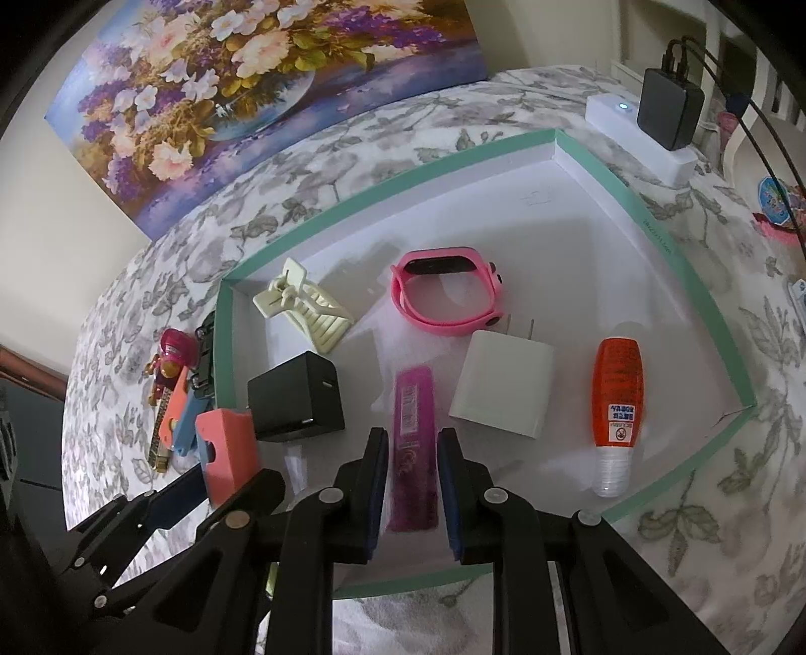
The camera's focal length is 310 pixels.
If the image were displayed upside down on a monitor, which of the orange bottle at (617, 396) or the pink wristband at (443, 260) would a viewer see further down the screen?
the pink wristband
Suppose the orange bottle at (617, 396) gets bumped leftward in the photo. Does that move it toward the centre?
yes
In this photo, which edge of the orange bottle at (617, 396) faces toward the pink wristband at (443, 260): right or left?
left
If you read the image row by row starting at the bottom edge, which of the white charger at (508, 374) or the pink wristband at (443, 260) comes up first?
the white charger
